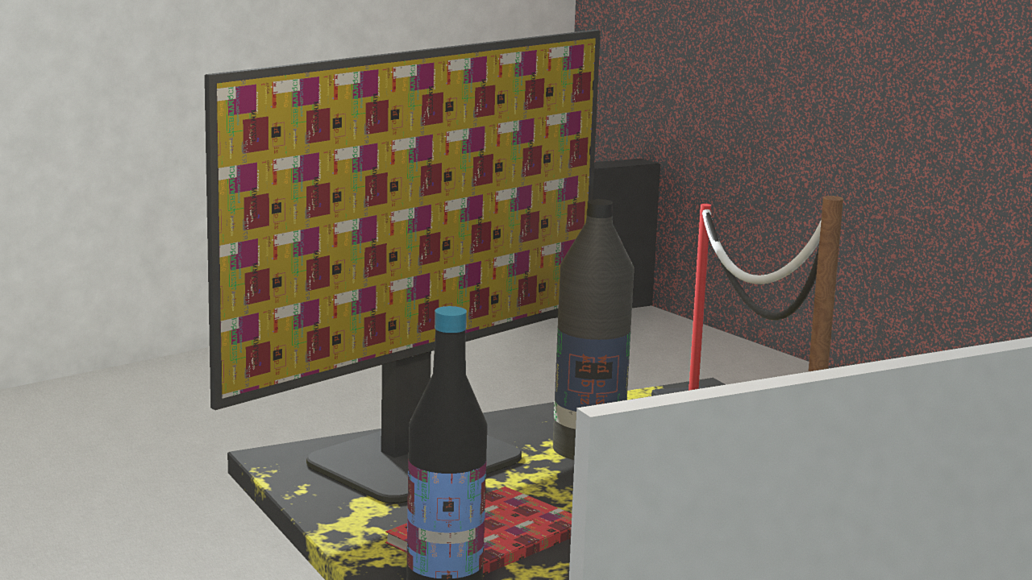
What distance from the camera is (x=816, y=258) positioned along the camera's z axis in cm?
187.0

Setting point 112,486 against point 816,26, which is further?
point 816,26

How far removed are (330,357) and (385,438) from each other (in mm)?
172

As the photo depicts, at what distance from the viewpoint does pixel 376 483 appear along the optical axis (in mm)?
1989

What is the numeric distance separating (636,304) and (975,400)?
3797 millimetres

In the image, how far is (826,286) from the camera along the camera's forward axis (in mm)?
1849

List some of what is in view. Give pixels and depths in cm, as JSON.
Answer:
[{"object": "bottle", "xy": [592, 324], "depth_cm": 205.0}]

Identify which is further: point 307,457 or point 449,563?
point 307,457

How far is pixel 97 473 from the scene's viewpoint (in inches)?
153.80

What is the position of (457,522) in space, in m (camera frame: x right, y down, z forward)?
(-0.056, 0.224, 1.680)

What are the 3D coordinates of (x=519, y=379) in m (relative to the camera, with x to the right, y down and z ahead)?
(0.010, 0.237, 4.595)

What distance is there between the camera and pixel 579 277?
80.30 inches

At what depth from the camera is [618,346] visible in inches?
81.43

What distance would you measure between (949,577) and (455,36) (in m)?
3.739

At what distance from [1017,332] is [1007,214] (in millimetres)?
290

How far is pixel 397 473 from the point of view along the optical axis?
202.1 centimetres

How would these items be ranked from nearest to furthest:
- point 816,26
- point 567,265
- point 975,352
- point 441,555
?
1. point 975,352
2. point 441,555
3. point 567,265
4. point 816,26

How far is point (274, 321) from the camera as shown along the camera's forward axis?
1.874 meters
